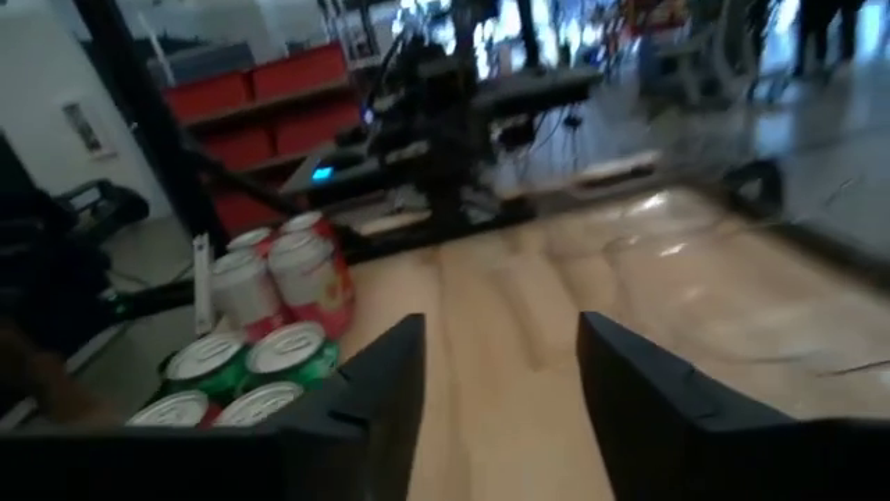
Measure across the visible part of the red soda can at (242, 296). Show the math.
True span ≈ 6.2 cm
Endpoints: (218, 308), (272, 283)
Span in the image = √((272 - 218)² + (308 - 283)²) = 60 px
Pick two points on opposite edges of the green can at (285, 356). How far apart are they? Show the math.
True span ≈ 6.1 cm
Endpoints: (248, 356), (338, 356)
Span in the image = 338 - 248 = 90 px
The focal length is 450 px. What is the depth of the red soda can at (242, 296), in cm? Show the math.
Distance = focal length × true span / span in the image = 450 × 6.2 / 60 = 46.5 cm
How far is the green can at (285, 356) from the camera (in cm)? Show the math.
Distance = focal length × true span / span in the image = 450 × 6.1 / 90 = 30.5 cm
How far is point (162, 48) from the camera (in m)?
2.818
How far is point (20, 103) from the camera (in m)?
2.772
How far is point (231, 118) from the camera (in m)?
2.526
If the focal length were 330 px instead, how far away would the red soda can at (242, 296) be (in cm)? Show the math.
Distance = focal length × true span / span in the image = 330 × 6.2 / 60 = 34.1 cm
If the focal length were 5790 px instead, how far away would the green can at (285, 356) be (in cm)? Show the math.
Distance = focal length × true span / span in the image = 5790 × 6.1 / 90 = 392.4 cm
